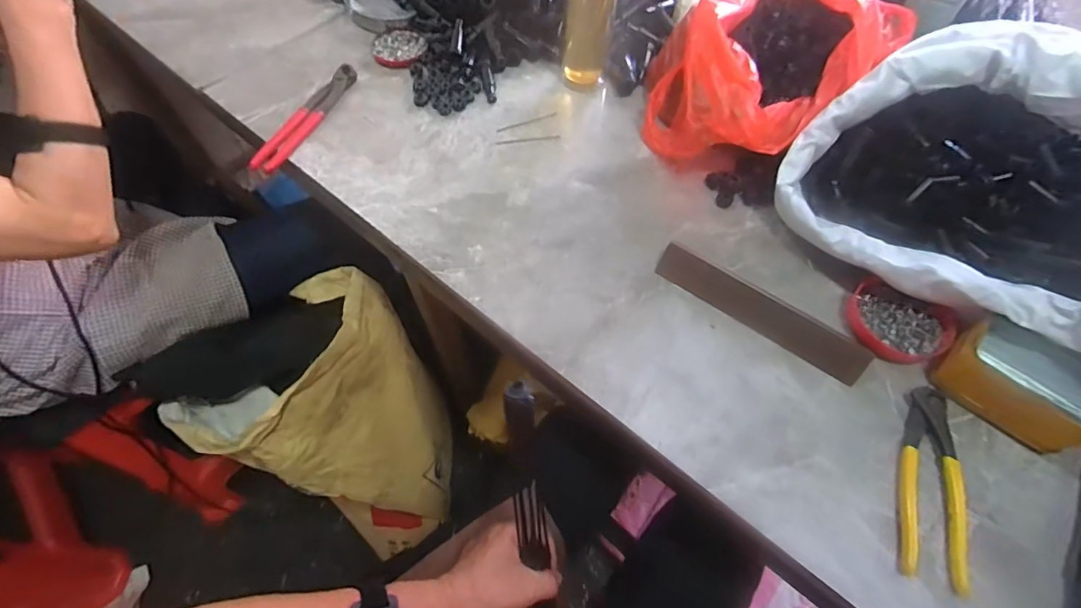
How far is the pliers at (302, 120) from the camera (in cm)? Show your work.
Edge pixels: (354, 69), (255, 171)
Physical span parallel to the image plane ≈ 18.6 cm
Span in pixels = √((354 − 255)² + (171 − 69)²) = 142 px
Focal length ≈ 500 px
Distance = focal length × physical span ÷ span in pixels = 500 × 18.6 ÷ 142 = 65.5 cm
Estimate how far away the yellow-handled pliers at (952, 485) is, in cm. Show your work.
Edge pixels: (945, 399), (950, 585)
Physical span parallel to the image plane ≈ 15.8 cm
Span in pixels = √((950 − 945)² + (585 − 399)²) = 186 px
Distance = focal length × physical span ÷ span in pixels = 500 × 15.8 ÷ 186 = 42.5 cm
